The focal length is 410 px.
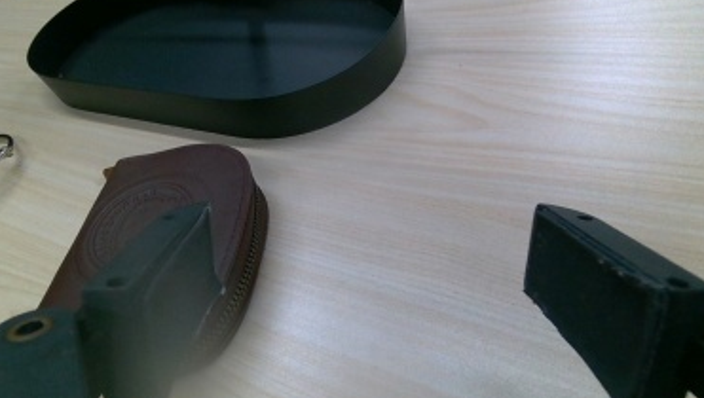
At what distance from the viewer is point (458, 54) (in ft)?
0.825

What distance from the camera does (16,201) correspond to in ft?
0.786

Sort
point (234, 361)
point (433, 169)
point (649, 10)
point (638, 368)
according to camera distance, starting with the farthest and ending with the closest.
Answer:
1. point (649, 10)
2. point (433, 169)
3. point (234, 361)
4. point (638, 368)

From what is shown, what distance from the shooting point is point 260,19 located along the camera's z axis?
31.5 cm

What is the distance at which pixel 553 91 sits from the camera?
0.718 ft

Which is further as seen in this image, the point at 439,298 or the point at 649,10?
the point at 649,10

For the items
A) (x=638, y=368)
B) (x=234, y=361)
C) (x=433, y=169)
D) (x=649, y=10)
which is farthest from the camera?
(x=649, y=10)

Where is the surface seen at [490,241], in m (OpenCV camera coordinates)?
(0.057, 0.018, 0.173)

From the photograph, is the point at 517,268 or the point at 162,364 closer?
the point at 162,364

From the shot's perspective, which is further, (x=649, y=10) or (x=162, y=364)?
(x=649, y=10)

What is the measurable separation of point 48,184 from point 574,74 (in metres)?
0.311

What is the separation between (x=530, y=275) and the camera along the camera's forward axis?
10.0 cm

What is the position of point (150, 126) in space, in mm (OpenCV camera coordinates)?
(-130, -47, 261)

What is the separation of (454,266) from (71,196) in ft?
0.716

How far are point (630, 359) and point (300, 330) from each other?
11.7 centimetres

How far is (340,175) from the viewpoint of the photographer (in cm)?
20.9

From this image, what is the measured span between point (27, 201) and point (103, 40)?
0.182 m

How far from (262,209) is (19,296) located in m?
0.130

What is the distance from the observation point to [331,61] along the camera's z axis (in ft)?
0.872

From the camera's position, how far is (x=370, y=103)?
0.781 feet

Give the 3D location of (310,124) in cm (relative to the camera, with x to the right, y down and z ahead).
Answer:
(-2.3, -4.1, 22.7)

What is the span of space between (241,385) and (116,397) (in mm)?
93

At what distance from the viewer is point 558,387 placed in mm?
137
